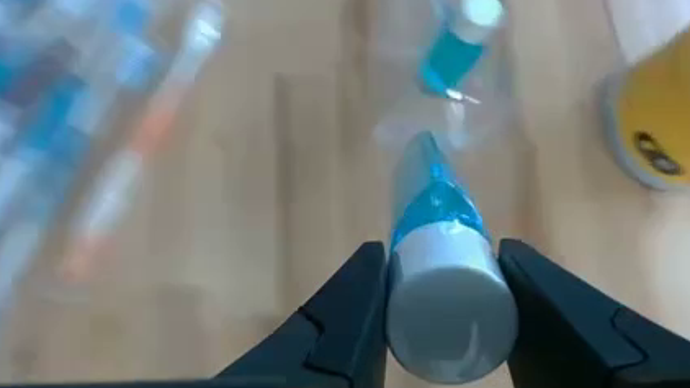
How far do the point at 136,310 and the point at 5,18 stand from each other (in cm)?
18.9

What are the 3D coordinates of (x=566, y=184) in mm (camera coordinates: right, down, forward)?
(161, -7, 372)

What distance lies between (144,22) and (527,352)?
0.33 metres

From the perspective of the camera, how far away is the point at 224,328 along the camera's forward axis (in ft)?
1.06

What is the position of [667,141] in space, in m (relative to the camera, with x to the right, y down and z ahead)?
(0.213, -0.035, 0.329)

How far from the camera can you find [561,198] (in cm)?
36.9

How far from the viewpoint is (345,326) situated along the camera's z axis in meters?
0.07

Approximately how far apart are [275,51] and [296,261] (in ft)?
0.46

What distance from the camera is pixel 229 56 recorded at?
0.35 meters

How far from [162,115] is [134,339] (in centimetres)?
13.3

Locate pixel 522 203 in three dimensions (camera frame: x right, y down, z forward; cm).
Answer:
(12.5, 0.7, 36.4)

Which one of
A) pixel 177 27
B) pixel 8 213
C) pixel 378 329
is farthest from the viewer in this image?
pixel 177 27

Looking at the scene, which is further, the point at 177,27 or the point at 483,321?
the point at 177,27

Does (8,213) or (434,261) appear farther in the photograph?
(8,213)

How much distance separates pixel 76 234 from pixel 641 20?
440mm

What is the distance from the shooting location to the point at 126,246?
1.066 feet

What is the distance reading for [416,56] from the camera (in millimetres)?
375

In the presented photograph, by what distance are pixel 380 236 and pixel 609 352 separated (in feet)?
0.94

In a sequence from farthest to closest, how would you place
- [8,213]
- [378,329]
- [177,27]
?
[177,27], [8,213], [378,329]

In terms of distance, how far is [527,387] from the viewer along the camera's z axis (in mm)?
85

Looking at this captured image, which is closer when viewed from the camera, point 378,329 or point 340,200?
point 378,329

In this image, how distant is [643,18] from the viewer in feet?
1.35

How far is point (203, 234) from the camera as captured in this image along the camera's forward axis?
1.090ft
